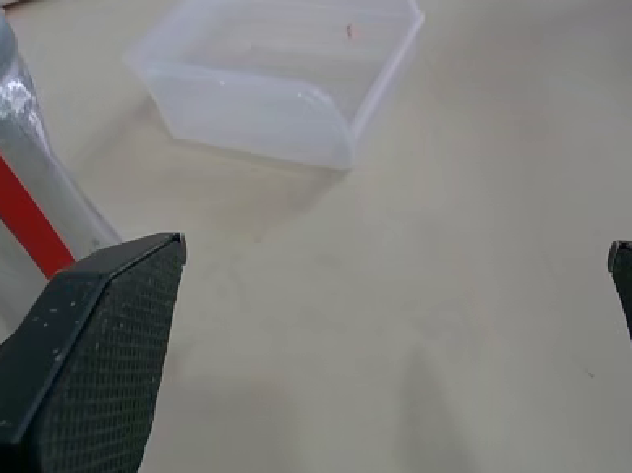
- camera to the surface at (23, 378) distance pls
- 63mm from the camera.
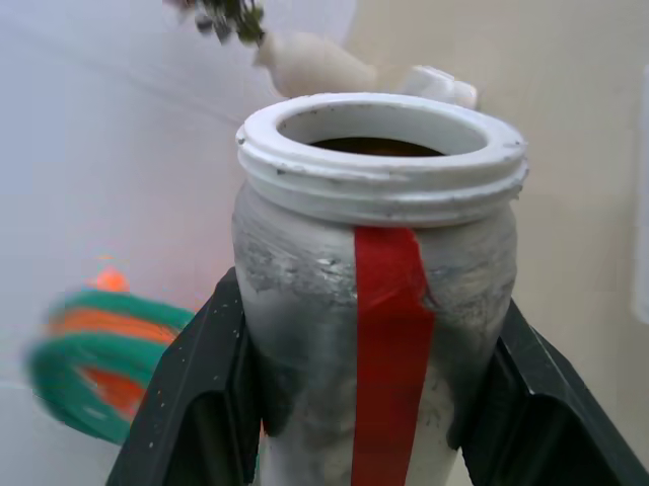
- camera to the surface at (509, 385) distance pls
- 61mm from the camera.
